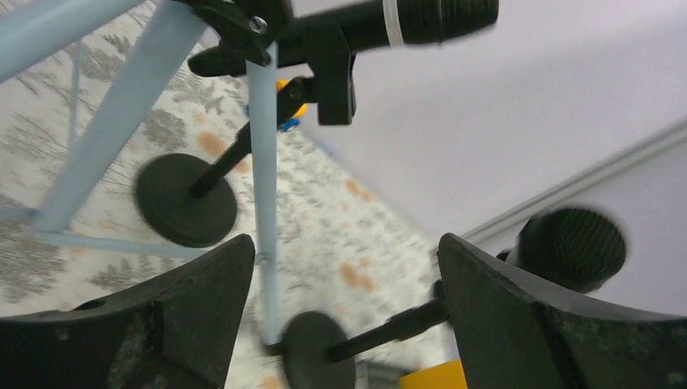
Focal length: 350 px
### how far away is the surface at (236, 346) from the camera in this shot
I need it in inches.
13.1 in

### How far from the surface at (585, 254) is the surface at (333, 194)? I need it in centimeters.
45.7 cm

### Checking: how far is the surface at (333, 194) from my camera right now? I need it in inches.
24.0 in

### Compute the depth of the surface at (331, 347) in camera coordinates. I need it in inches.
15.2 in

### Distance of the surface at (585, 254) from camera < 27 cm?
Yes

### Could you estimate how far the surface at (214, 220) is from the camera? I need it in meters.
0.371 m

